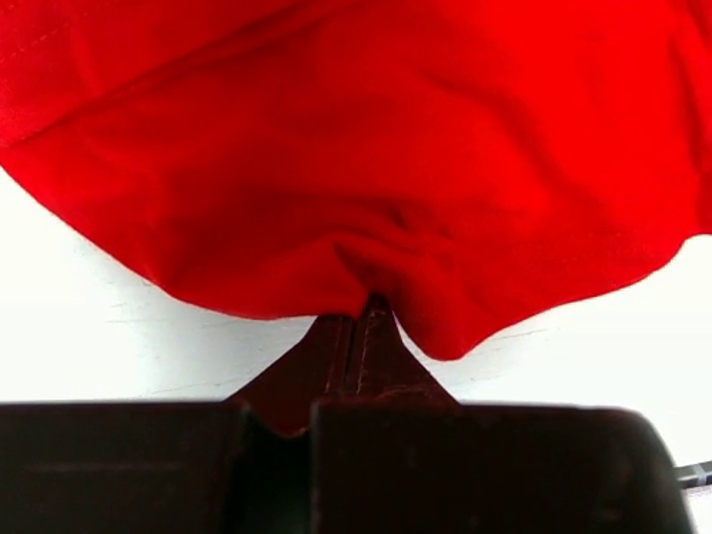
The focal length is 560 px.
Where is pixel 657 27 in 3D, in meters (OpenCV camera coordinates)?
(0.068, -0.054, 0.120)

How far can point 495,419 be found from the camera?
0.111 ft

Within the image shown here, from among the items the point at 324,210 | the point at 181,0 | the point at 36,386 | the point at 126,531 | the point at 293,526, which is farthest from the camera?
the point at 36,386

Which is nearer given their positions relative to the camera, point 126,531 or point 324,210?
point 126,531

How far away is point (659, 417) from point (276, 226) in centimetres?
16.8

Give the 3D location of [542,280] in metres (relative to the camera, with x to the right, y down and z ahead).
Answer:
(0.053, 0.004, 0.156)

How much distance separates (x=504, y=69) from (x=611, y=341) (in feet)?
0.341

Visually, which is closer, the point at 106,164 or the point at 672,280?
the point at 106,164

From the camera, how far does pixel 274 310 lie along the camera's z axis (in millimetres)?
148

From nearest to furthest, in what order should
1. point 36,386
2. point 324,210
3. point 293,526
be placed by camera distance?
point 293,526
point 324,210
point 36,386

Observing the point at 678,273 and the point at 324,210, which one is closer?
the point at 324,210

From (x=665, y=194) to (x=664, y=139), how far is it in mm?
16

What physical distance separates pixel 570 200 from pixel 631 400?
9.9 cm

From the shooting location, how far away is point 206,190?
12.9 cm

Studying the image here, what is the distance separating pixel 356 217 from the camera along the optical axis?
0.457ft

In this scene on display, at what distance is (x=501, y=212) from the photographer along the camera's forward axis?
0.467 ft

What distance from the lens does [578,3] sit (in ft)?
0.380

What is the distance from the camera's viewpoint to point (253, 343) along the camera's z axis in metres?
0.161

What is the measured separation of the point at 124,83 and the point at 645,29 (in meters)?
0.114

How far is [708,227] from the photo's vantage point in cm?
14.9

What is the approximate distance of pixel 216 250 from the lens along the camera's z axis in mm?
139

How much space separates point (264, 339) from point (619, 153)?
107 mm

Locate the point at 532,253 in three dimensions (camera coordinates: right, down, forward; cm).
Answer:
(4.8, -0.4, 15.1)
